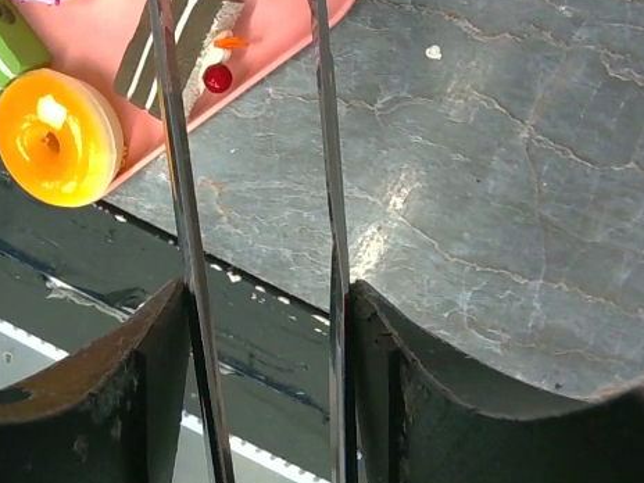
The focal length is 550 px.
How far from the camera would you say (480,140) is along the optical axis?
26.5 centimetres

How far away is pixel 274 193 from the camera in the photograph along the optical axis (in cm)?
29.0

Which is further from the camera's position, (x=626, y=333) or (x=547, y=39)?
(x=626, y=333)

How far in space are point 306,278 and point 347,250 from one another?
0.032 m

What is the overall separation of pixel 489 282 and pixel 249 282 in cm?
13.2

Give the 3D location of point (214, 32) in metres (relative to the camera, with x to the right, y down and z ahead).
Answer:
(-0.048, -0.092, 0.235)

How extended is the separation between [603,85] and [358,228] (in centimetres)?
12.9

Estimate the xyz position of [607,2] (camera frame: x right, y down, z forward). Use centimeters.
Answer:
(11.9, -10.0, 23.4)

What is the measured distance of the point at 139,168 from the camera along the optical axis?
0.278 m

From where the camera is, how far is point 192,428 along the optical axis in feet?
1.206

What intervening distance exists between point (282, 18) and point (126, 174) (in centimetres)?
11.3

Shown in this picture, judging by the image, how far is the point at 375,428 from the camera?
0.111 metres

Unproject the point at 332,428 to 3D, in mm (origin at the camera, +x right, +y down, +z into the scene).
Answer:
(6, 115, 338)

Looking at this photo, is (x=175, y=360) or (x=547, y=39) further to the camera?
(x=547, y=39)

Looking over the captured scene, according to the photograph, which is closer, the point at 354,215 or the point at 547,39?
the point at 547,39

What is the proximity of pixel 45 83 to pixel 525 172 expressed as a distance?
9.21 inches

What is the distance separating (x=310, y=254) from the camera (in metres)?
0.303

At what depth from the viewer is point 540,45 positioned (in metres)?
0.244

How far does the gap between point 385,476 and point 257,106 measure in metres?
0.207

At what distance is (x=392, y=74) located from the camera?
0.843 ft

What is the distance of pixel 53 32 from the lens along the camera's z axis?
0.266m

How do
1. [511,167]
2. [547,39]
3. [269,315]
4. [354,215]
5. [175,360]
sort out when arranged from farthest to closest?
[269,315]
[354,215]
[511,167]
[547,39]
[175,360]

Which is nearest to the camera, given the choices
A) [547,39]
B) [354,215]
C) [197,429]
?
[547,39]
